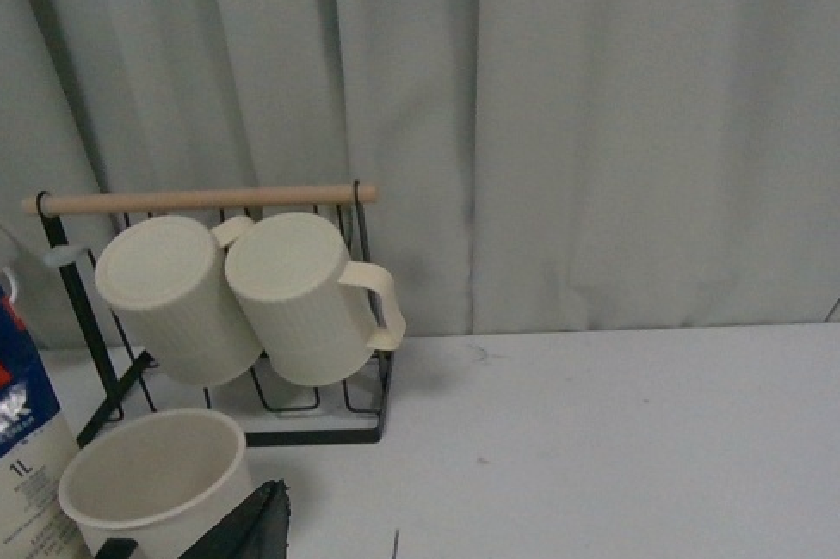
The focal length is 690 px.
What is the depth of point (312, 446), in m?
0.511
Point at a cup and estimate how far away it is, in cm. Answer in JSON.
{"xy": [295, 279], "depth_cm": 41.6}
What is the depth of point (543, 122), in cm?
50.0
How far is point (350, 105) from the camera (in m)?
0.477
